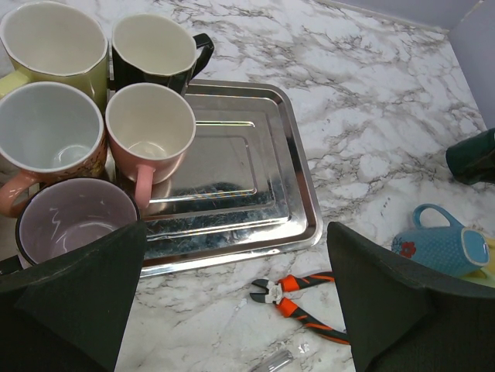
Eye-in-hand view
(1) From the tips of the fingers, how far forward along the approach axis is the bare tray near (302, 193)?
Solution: Around 199 millimeters.
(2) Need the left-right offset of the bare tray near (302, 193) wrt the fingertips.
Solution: 83 millimeters right.
